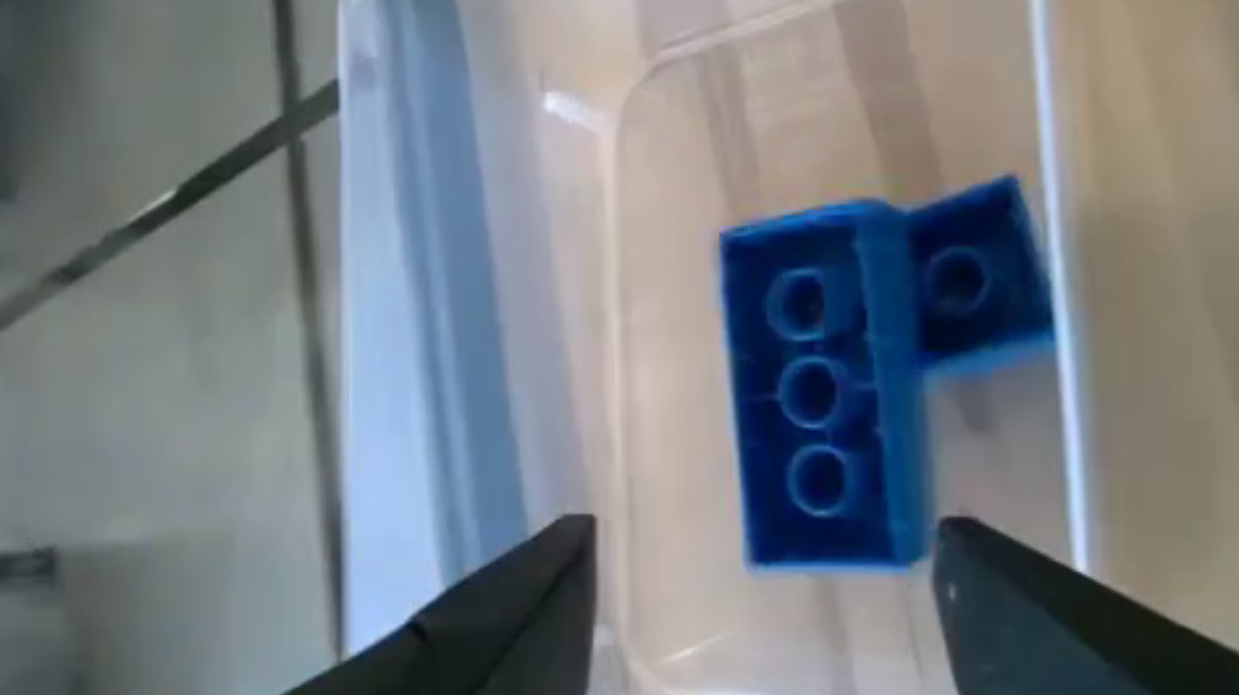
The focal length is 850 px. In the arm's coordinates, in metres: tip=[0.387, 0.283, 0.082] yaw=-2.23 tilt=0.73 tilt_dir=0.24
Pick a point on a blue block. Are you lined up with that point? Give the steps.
Blue block: pixel (859, 455)
Spot straight below the gripper: (918, 537)
Error right in the image ≈ -0.009 m
Error up in the image ≈ 0.015 m
Image right, in the arm's axes = (cos(yaw), sin(yaw)) = (cos(-2.23), sin(-2.23)) = (-0.612, -0.790)
Image up, in the arm's axes = (-sin(yaw), cos(yaw)) = (0.790, -0.612)
Move = error right * image right + error up * image up = -0.009 * (-0.612, -0.790) + 0.015 * (0.790, -0.612) = (0.017, -0.002) m
New position = tip + move = (0.387, 0.283) + (0.017, -0.002) = (0.404, 0.281) m
Distance to move = sqrt(0.017^2 + (-0.002)^2) = 0.017 m
Lined up (within 0.02 m)? 0.017 < 0.02, so yes
